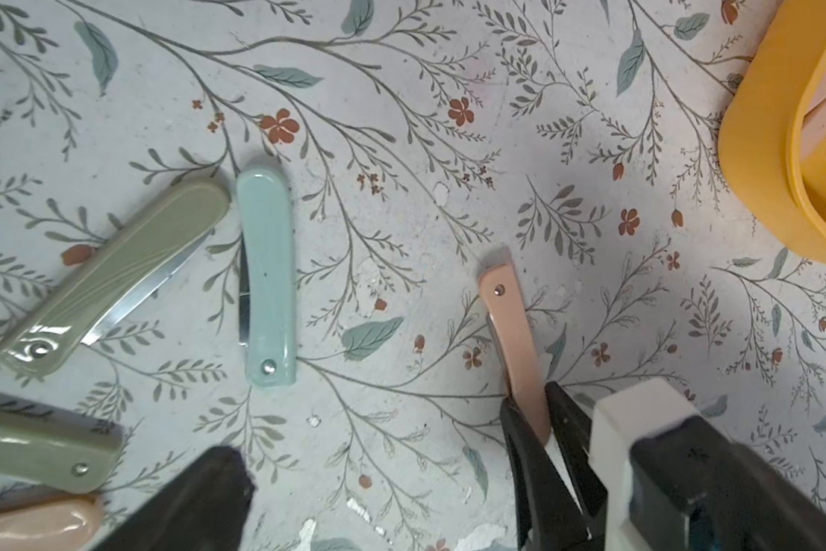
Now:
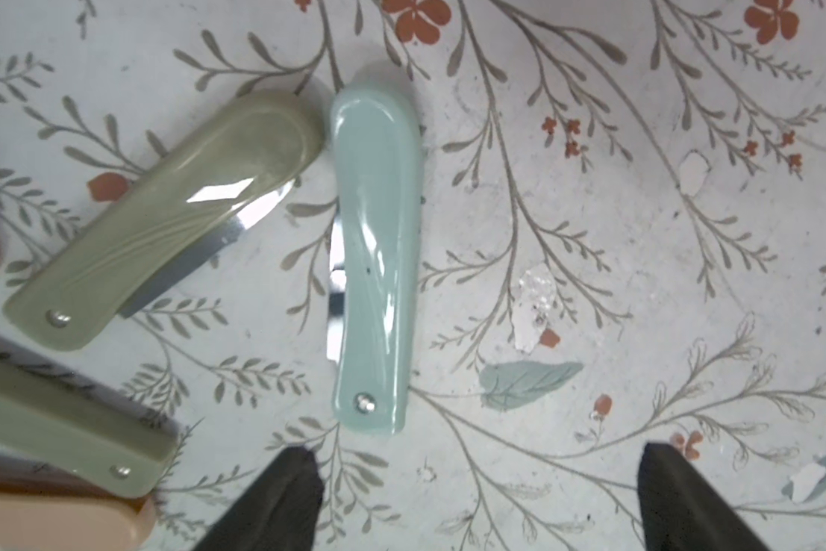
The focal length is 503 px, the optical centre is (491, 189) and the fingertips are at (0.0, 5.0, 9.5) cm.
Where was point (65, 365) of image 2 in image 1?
[28, 398]
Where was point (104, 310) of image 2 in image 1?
[75, 339]
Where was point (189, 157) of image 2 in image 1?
[142, 224]
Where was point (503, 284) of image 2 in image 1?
[348, 275]
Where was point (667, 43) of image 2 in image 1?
[414, 130]
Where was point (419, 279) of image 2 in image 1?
[296, 281]
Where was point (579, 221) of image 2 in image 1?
[386, 229]
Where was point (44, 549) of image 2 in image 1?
out of view
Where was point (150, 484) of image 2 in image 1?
[101, 480]
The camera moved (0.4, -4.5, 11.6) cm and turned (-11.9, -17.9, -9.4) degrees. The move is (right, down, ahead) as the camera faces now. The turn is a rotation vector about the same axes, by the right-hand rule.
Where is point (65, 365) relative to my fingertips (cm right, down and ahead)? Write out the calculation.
Same point in image 1: (28, 398)
Lens distortion: small
Corrected for the turn = (28, 398) rotated by (11.9, 17.9, 9.4) degrees = (258, 208)
Disparity in x = 258 - 65 = 193 px
Pixels from centre = 258 - 491 = -233 px
Depth = (focal length * move right - pixels from centre * move ahead) / disparity = (503 * 0.4 - (-233) * 11.6) / 193 = (201.2 - (-2702.8)) / 193 = 2904 / 193 = 15.0 cm
Right of the camera ~ -12.7 cm
Down from the camera ~ 4.9 cm
From the fingertips = (right, down, depth) - fingertips = (-12.7, 4.9, 15.0) - (0.0, 5.0, 9.5) = (-12.7, -0.1, 5.5) cm
Between the fingers? no
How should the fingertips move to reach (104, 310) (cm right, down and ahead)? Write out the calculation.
Same point in image 1: (75, 339)
Lens distortion: small
Corrected for the turn = (75, 339) rotated by (11.9, 17.9, 9.4) degrees = (290, 170)
Disparity in x = 290 - 104 = 186 px
Pixels from centre = 290 - 491 = -201 px
Depth = (focal length * move right - pixels from centre * move ahead) / disparity = (503 * 0.4 - (-201) * 11.6) / 186 = (201.2 - (-2331.6)) / 186 = 2532.8 / 186 = 13.6 cm
Right of the camera ~ -10.4 cm
Down from the camera ~ 3.1 cm
From the fingertips = (right, down, depth) - fingertips = (-10.4, 3.1, 13.6) - (0.0, 5.0, 9.5) = (-10.4, -1.9, 4.1) cm
Between the fingers? no
